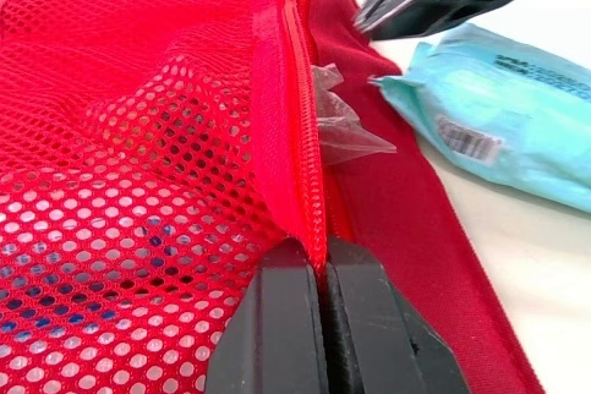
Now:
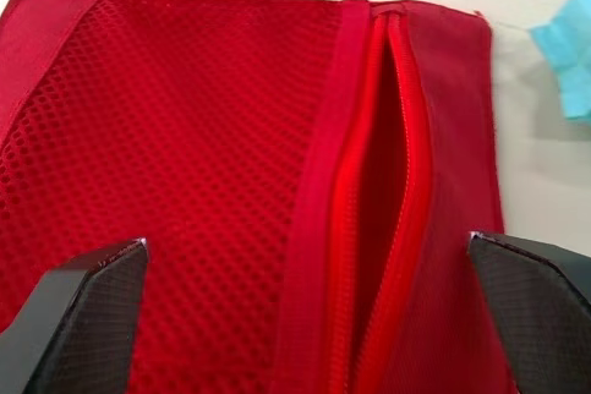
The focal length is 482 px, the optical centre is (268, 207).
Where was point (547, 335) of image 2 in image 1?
on the gripper
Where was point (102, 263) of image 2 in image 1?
on the gripper
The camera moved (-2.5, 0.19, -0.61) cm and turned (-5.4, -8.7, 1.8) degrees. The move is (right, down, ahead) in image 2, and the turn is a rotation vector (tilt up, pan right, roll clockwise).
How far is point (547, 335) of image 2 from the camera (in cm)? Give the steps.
Match in image 1: it moves with the camera, so can't triangulate
Estimated depth: about 7.5 cm
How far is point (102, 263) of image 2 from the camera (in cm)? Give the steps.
Match in image 1: it moves with the camera, so can't triangulate
Estimated depth: about 7.9 cm
